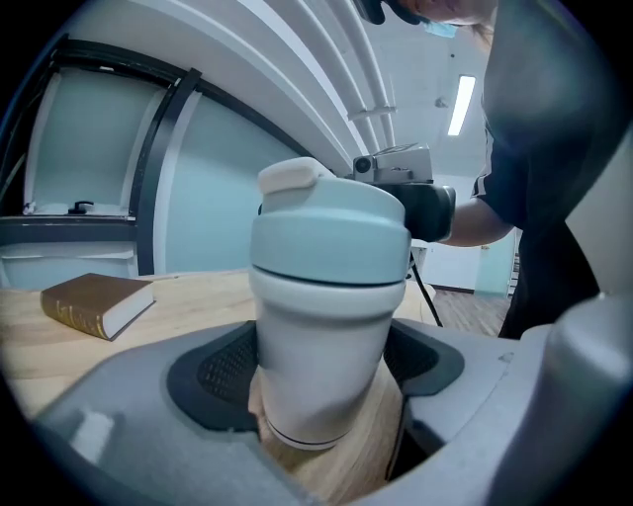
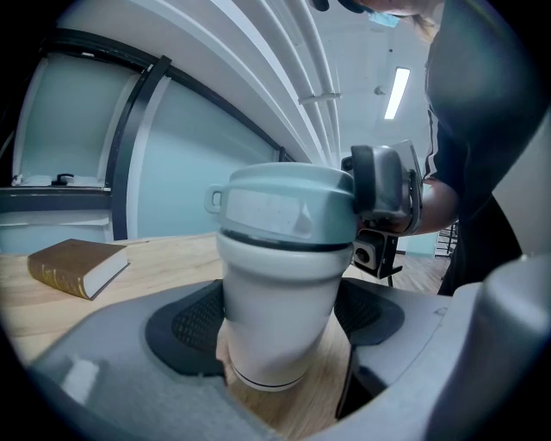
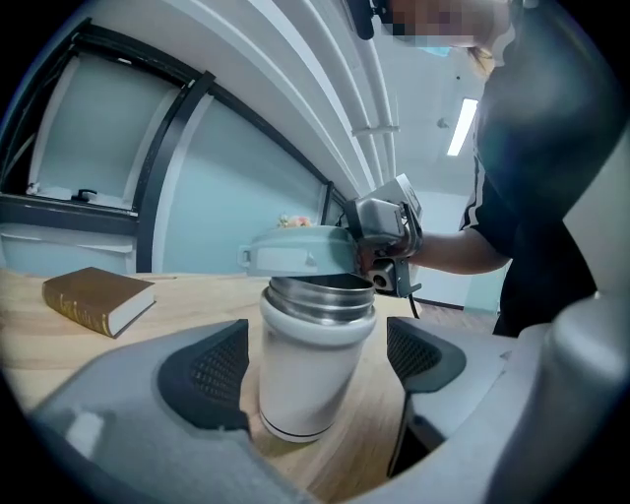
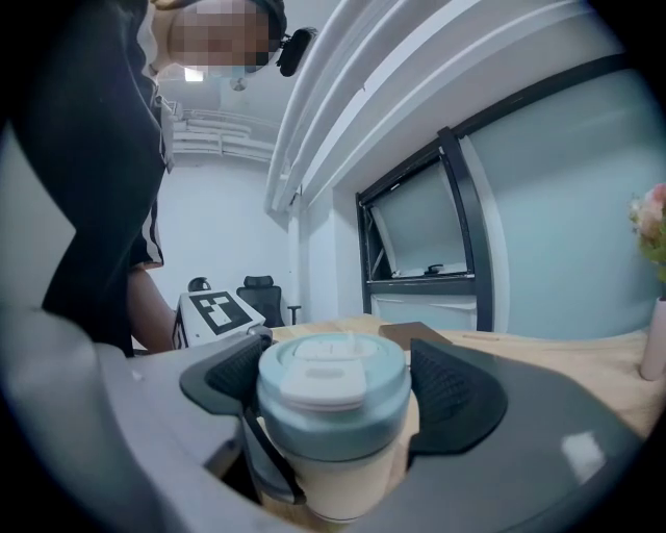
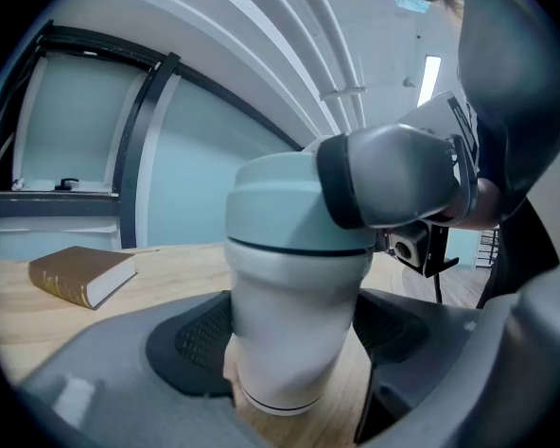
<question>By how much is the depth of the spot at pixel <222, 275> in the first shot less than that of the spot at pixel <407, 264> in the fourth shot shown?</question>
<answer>82 centimetres.</answer>
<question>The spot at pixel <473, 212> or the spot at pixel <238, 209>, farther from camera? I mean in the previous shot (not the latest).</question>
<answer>The spot at pixel <238, 209>.</answer>
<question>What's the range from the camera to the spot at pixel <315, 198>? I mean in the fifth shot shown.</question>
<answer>4 centimetres.</answer>
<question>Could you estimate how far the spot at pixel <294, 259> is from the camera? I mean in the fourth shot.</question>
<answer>175 centimetres.</answer>
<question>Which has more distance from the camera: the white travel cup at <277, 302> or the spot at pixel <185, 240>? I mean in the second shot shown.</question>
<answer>The spot at pixel <185, 240>.</answer>
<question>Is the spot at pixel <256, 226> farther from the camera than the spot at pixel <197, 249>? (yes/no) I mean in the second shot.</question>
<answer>No.</answer>
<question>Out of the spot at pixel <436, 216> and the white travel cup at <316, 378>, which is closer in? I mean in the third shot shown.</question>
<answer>The white travel cup at <316, 378>.</answer>
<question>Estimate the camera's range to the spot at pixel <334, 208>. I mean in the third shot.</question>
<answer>236 centimetres.</answer>
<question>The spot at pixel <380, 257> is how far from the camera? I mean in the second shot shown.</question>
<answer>11 centimetres.</answer>
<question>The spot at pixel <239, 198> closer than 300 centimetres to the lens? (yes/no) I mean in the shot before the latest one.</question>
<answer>Yes.</answer>
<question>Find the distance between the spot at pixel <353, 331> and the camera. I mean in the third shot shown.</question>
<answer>8 centimetres.</answer>
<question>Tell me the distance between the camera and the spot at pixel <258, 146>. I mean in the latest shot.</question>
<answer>127 centimetres.</answer>
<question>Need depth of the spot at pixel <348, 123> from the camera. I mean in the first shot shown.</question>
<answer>118 centimetres.</answer>
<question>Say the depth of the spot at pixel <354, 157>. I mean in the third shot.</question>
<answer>159 centimetres.</answer>
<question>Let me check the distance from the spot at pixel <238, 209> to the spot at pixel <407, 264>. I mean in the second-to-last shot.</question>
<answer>219 centimetres.</answer>
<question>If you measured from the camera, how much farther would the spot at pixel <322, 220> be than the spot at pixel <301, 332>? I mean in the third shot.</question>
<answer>187 centimetres.</answer>
